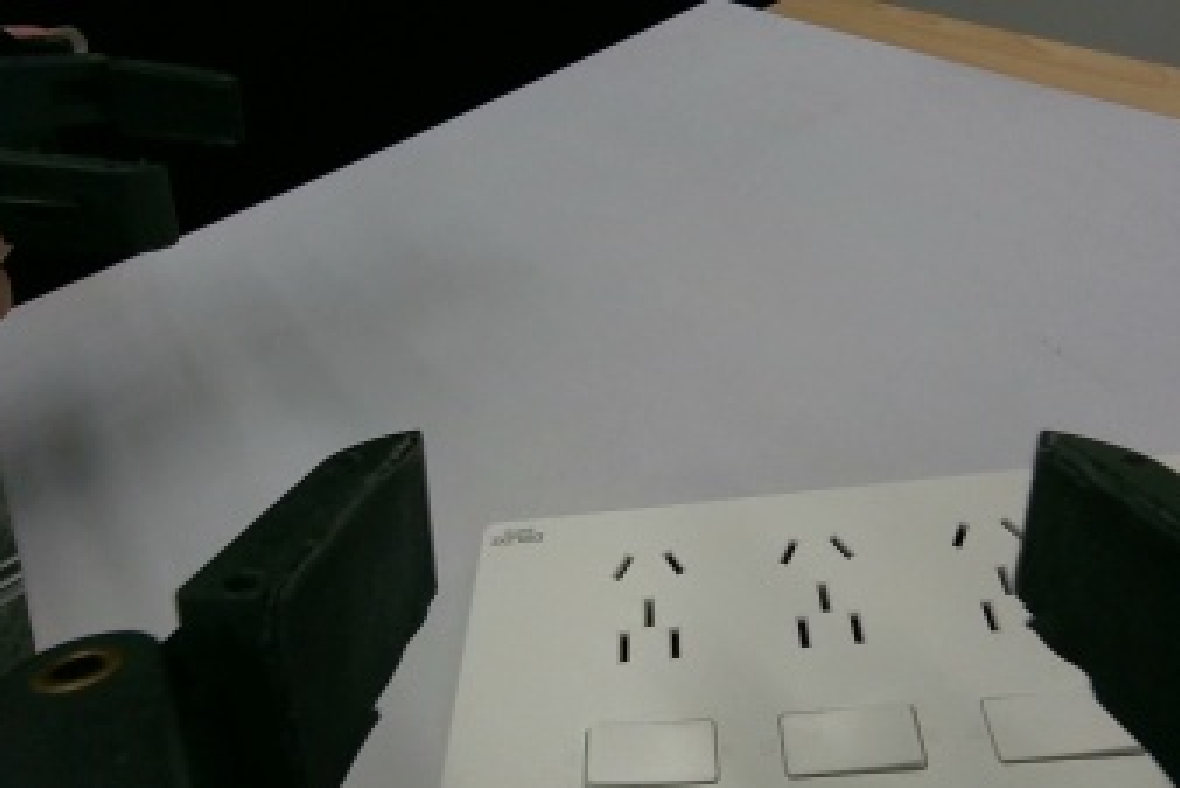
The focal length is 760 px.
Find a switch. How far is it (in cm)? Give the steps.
Location: (842, 744)
Edge pixels: (786, 747), (919, 736)
Span in the image = √((919 − 786)² + (747 − 736)²) = 133 px
Real span ≈ 2.8 cm
Depth = focal length × real span ÷ span in the image = 760 × 2.8 ÷ 133 = 16.0 cm
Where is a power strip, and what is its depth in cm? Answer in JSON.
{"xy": [758, 663], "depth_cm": 17.9}
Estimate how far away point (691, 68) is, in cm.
48.1
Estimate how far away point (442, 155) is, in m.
0.446
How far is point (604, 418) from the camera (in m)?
0.277
